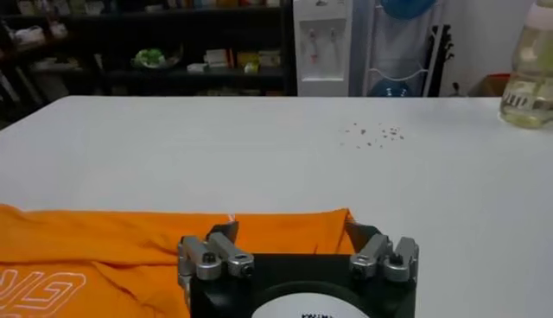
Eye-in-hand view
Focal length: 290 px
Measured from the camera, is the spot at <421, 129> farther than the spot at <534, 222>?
yes
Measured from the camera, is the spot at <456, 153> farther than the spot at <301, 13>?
no
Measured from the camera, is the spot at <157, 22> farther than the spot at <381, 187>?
yes
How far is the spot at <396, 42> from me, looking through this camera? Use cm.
173.3
